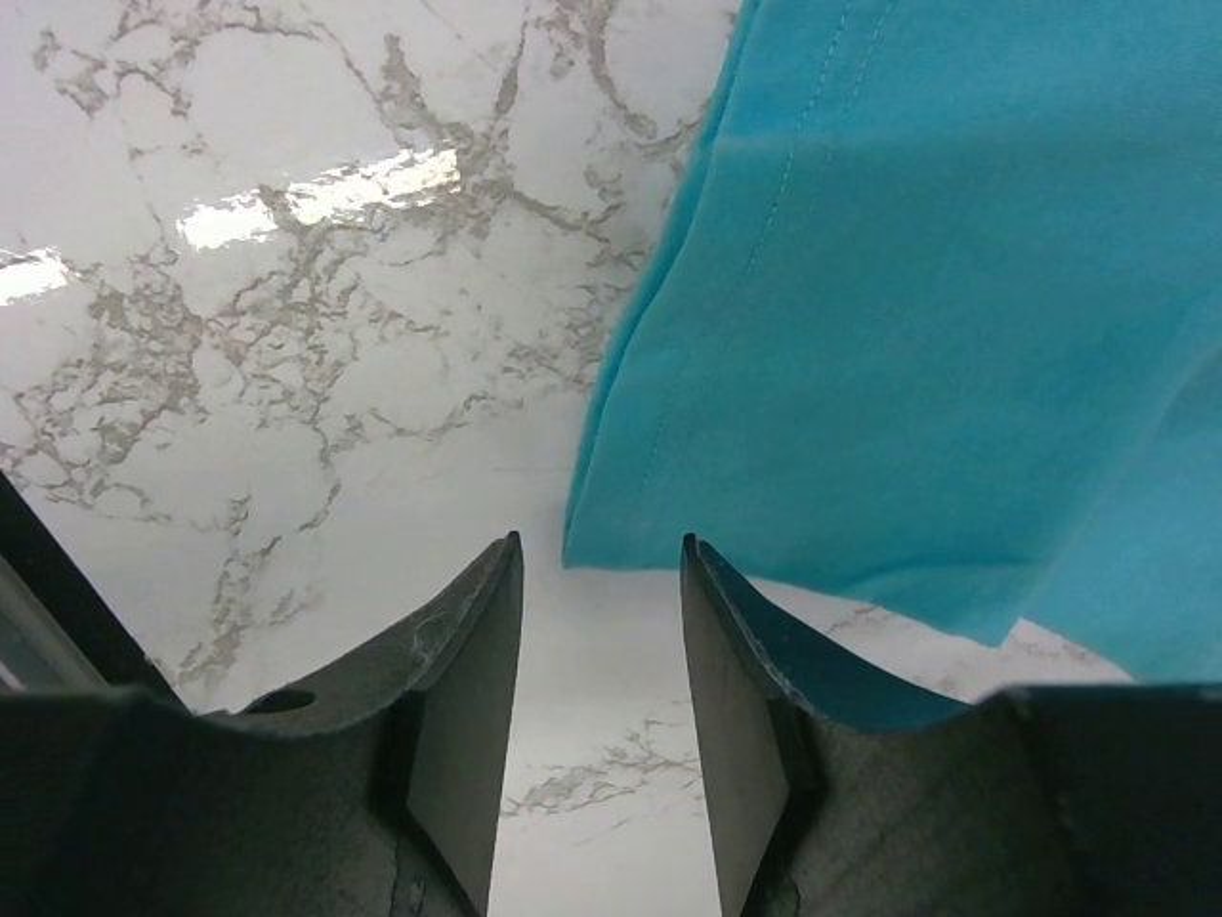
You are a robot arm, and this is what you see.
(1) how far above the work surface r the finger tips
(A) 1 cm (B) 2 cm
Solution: B
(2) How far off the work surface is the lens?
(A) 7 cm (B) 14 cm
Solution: B
